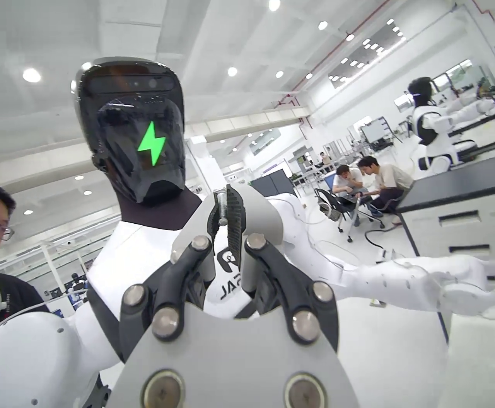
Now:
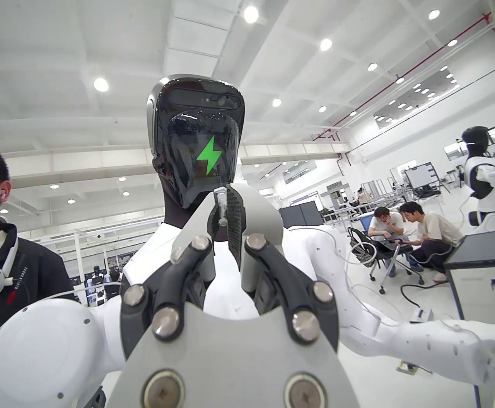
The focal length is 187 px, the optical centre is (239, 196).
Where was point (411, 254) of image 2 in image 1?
[371, 203]
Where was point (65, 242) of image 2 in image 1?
[33, 257]
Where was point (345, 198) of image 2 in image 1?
[310, 161]
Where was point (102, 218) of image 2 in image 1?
[67, 223]
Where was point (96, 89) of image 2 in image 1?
[27, 81]
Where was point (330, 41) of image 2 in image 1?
[278, 1]
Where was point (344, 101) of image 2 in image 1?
[299, 64]
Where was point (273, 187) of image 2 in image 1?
[242, 160]
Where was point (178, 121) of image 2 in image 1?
[110, 111]
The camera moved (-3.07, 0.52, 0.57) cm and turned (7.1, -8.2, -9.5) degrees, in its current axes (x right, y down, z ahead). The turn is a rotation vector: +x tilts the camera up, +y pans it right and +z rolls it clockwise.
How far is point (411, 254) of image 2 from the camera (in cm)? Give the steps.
Match in image 1: (371, 203)
Lens distortion: too large to triangulate
Depth by eye: about 221.7 cm
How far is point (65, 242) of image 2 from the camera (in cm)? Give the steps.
Match in image 1: (33, 257)
Lens distortion: too large to triangulate
Depth by eye: about 536.7 cm
